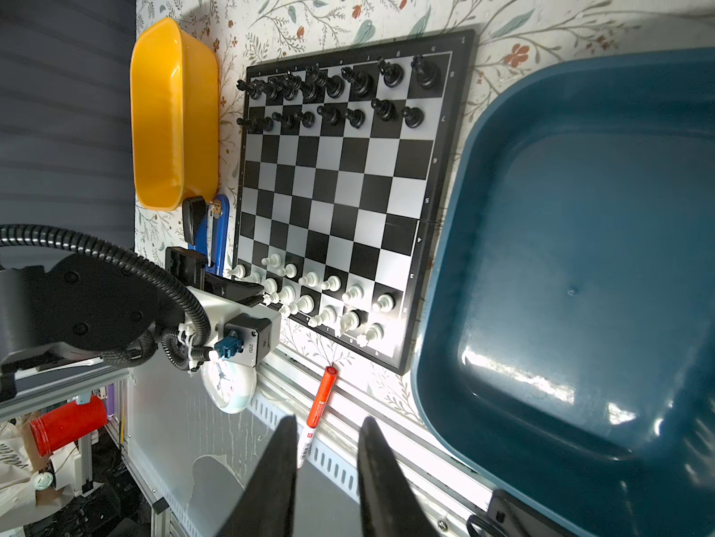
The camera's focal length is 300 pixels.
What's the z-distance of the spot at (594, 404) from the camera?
Its depth is about 23.7 cm.

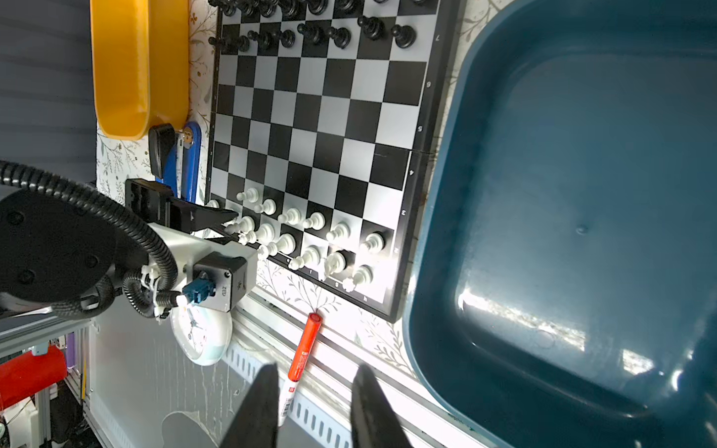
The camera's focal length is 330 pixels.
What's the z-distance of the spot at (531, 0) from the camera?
Its depth is about 17.7 cm.

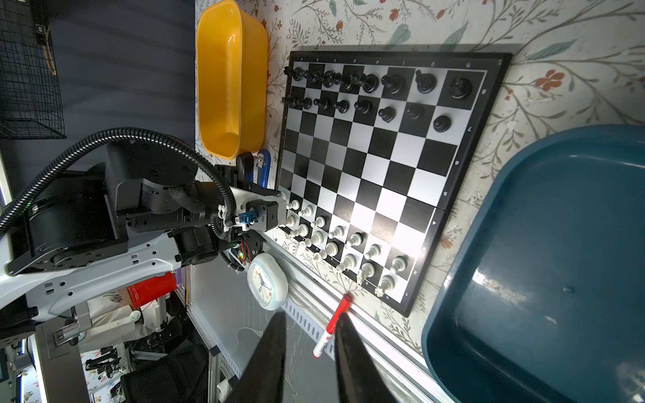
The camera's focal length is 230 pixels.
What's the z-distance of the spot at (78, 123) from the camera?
Its depth is about 52.0 cm.

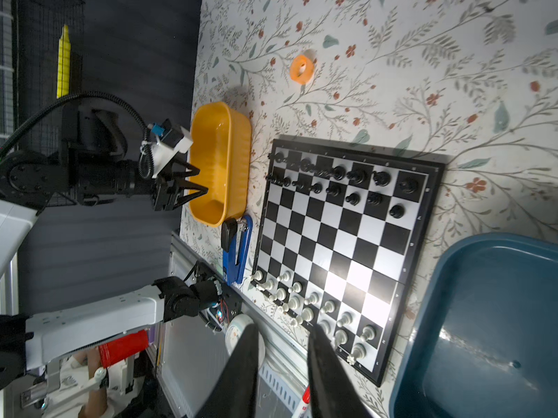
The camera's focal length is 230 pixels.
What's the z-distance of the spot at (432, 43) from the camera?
Its depth is about 27.1 cm.

